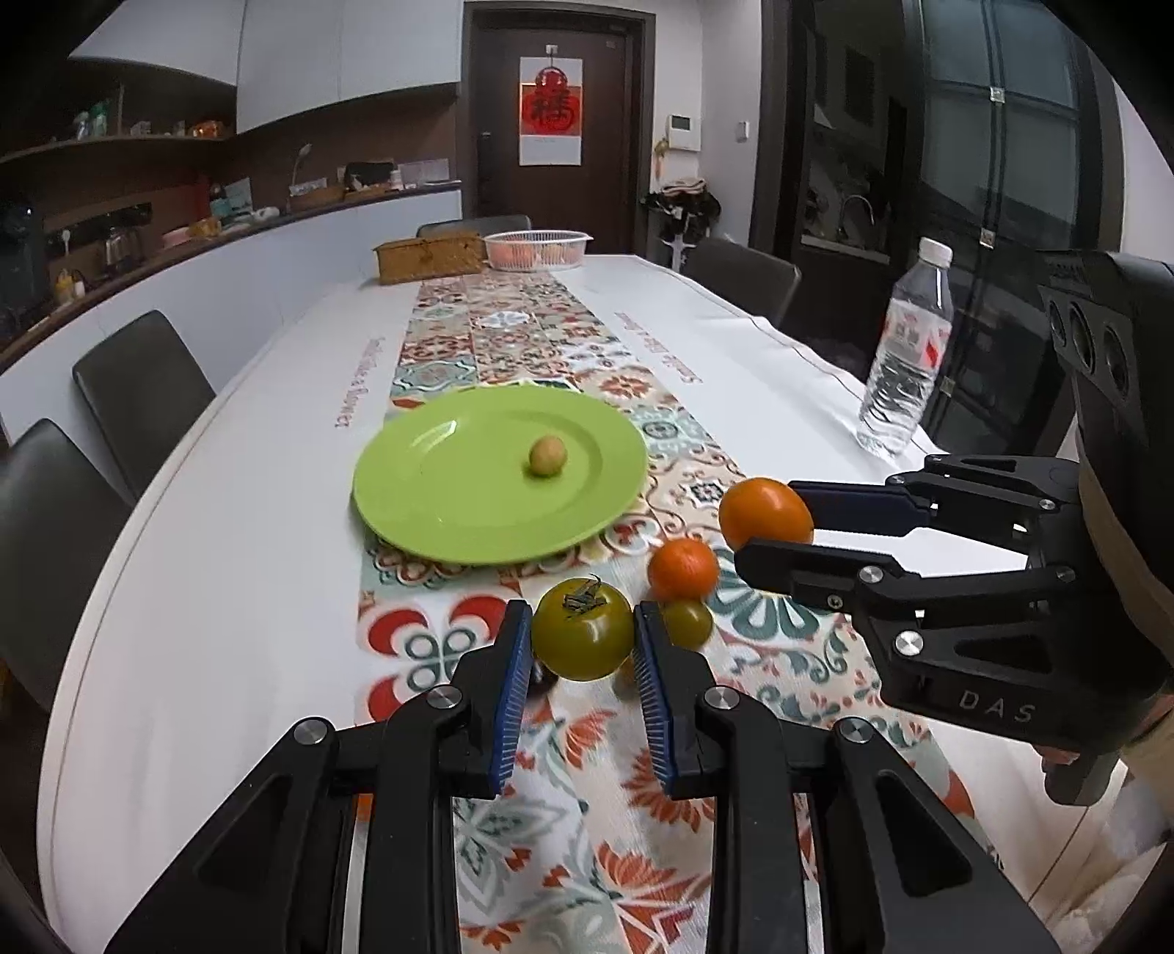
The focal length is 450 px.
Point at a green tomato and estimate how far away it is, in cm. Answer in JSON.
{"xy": [585, 647], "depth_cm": 10.9}
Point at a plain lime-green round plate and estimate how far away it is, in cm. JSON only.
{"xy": [446, 485], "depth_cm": 32.2}
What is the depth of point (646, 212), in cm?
203.9
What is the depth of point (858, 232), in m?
2.18
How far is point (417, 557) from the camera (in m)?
0.27
